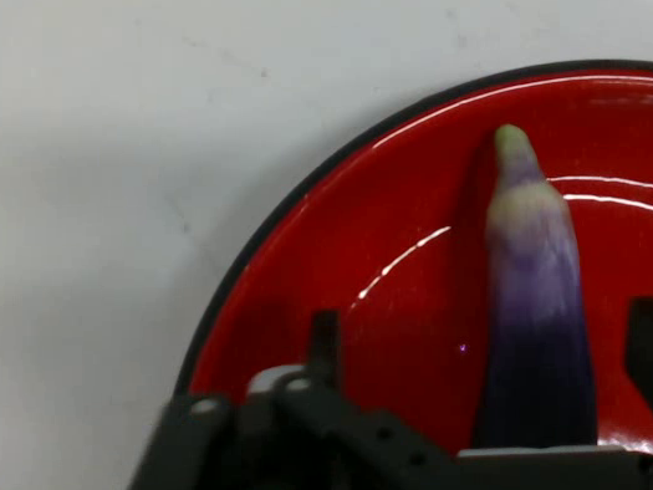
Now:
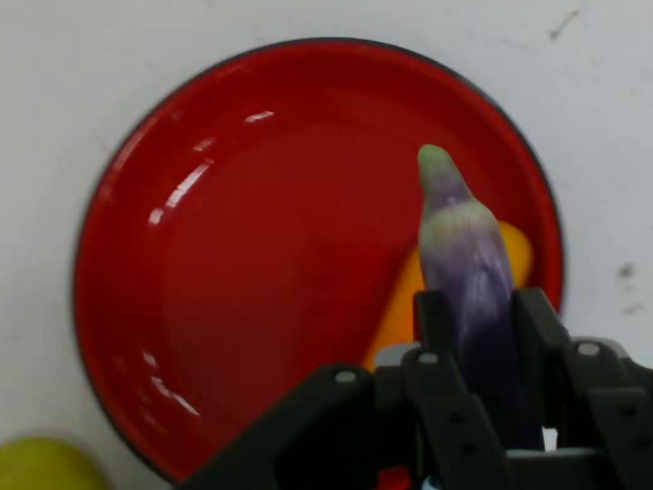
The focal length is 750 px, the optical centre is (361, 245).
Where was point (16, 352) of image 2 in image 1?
out of view
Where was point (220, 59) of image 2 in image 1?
[401, 79]
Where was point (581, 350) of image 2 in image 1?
on the gripper
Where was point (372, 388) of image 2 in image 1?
on the gripper
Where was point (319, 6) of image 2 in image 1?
out of view
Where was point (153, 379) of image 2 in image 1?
out of view
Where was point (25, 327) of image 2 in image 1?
out of view
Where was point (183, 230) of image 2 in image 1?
hidden
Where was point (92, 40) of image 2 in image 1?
[160, 30]
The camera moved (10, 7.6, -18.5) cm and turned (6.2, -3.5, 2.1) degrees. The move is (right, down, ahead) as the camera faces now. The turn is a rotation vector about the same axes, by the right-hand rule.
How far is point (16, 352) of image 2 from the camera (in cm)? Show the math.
Match in image 1: out of view, so can't triangulate
Depth ≈ 37.4 cm
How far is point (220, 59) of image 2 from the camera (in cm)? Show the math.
Match in image 1: (401, 79)
Lens distortion: small
Without the rotation = (401, 79) rotated by (-6.2, 3.5, -2.1) degrees = (441, 160)
Parallax in x = 441 - 220 = 221 px
Pixels from centre = 441 - 361 = 80 px
Depth = (focal length * move right - pixels from centre * move ahead) / parallax = (750 * 10 - 80 * (-18.5)) / 221 = (7500 - (-1480)) / 221 = 8980 / 221 = 40.6 cm
